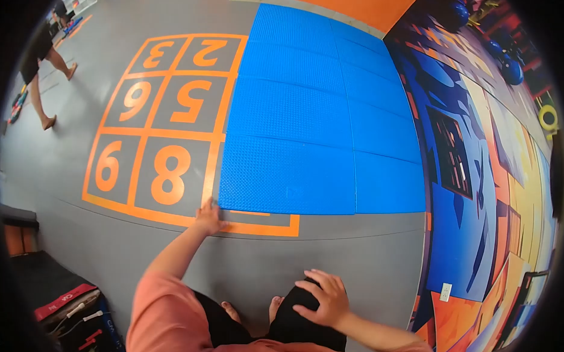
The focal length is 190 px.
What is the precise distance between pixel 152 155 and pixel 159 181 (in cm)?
13.3

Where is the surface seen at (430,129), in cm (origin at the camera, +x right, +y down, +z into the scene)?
(104.9, -33.3, 96.9)

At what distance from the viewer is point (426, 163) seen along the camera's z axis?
1.001 metres

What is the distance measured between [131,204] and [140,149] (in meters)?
0.260

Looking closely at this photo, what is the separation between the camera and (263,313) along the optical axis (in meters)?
0.655

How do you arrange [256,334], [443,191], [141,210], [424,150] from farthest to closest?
[424,150], [443,191], [256,334], [141,210]

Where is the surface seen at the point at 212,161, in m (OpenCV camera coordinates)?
(-0.294, -0.061, 0.742)

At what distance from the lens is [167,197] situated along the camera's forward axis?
26.04 inches

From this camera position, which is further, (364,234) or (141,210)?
(364,234)

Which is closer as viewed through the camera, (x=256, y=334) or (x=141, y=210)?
(x=141, y=210)

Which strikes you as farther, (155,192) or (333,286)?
(155,192)

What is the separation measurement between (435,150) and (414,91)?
51.4 centimetres

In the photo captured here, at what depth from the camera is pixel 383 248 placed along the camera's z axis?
35.01 inches

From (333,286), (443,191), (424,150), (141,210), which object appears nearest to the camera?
(333,286)

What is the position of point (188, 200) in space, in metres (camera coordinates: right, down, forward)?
(-0.384, 0.098, 0.684)

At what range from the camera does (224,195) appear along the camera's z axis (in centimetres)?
71.6

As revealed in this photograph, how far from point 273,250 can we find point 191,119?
698mm

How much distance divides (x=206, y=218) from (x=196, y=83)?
2.297 feet

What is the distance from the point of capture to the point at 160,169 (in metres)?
0.679

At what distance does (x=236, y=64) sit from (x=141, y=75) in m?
0.631

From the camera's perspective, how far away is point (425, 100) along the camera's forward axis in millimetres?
979

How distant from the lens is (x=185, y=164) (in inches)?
28.20

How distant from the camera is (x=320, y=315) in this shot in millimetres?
313
